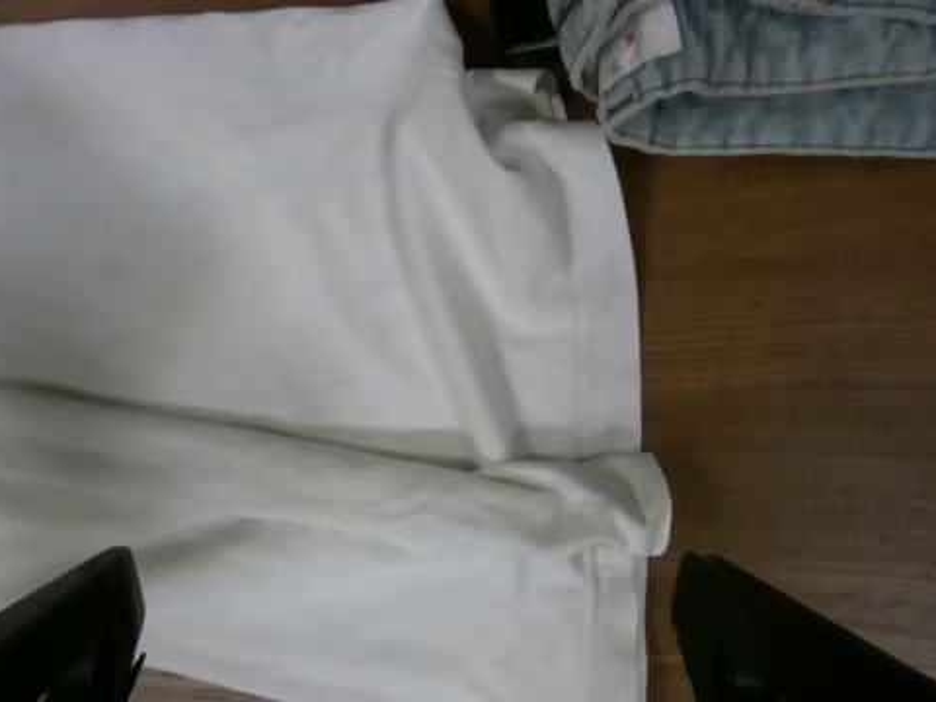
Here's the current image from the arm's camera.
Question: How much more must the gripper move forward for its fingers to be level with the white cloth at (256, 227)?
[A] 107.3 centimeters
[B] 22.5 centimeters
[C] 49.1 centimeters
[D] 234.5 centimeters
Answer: [B]

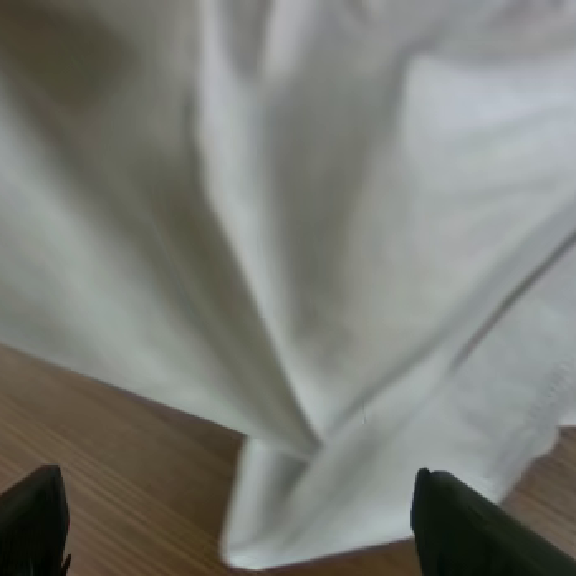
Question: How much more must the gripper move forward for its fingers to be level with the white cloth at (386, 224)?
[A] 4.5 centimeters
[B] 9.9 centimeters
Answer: [B]

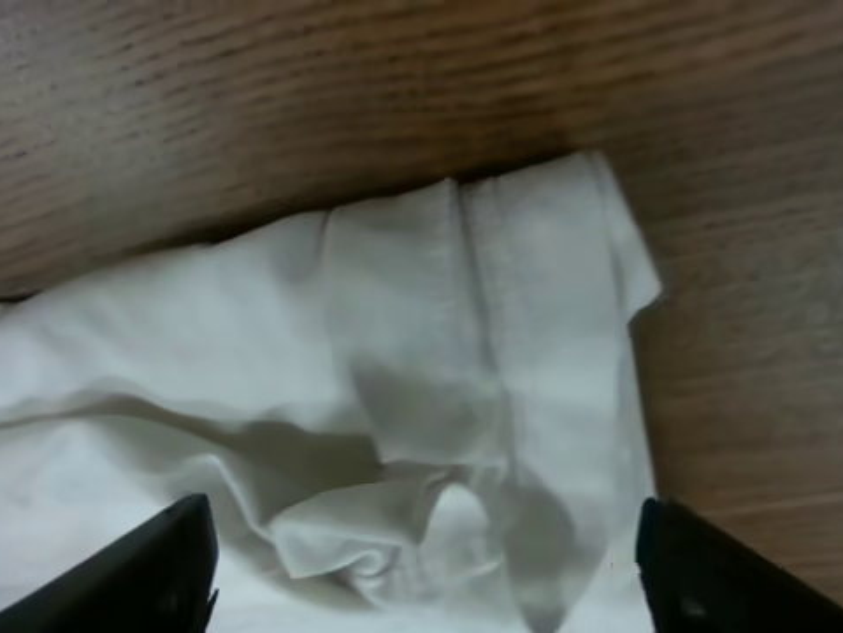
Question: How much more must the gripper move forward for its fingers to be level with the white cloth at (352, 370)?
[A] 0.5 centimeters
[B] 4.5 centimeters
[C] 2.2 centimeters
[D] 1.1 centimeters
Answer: [B]

